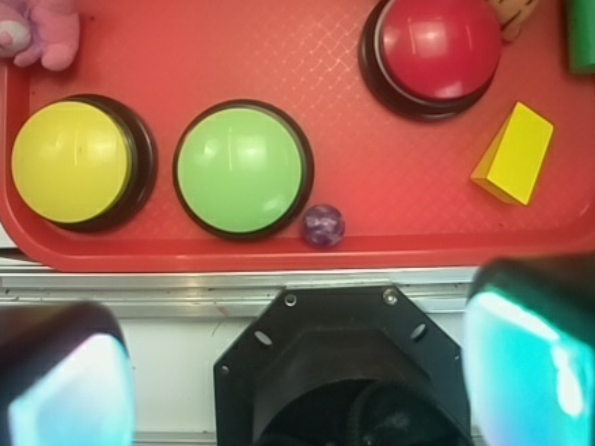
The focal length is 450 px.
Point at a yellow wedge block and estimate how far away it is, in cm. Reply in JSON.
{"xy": [515, 155], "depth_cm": 27.4}
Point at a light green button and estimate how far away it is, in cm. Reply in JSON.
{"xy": [243, 167], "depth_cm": 25.7}
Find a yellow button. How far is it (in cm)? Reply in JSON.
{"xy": [75, 162], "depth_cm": 25.8}
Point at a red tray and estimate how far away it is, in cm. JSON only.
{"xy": [298, 44], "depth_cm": 29.1}
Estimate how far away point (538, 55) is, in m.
0.296
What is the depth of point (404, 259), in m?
0.276
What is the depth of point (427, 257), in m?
0.276
